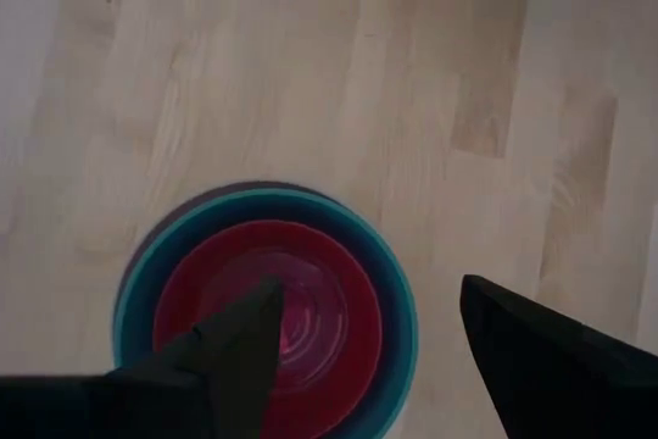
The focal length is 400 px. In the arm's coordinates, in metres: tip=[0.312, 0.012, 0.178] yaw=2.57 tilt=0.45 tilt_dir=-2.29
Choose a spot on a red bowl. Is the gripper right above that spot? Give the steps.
Red bowl: at (323, 320)
Spot straight below the gripper: (345, 277)
Gap right in the image ≈ -0.011 m
Gap up in the image ≈ -0.027 m
Image right, in the arm's axes = (cos(yaw), sin(yaw)) = (cos(2.57), sin(2.57)) = (-0.841, 0.541)
Image up, in the arm's axes = (-sin(yaw), cos(yaw)) = (-0.541, -0.841)
Move = gap right × image right + gap up × image up = -0.011 × (-0.841, 0.541) + (-0.027) × (-0.541, -0.841) = (0.024, 0.017) m
Target = tip + move = (0.312, 0.012) + (0.024, 0.017) = (0.336, 0.029) m
Distance to move = √(0.024² + 0.017²) = 0.029 m
Lined up (within 0.02 m)? 0.029 ≥ 0.02, so no
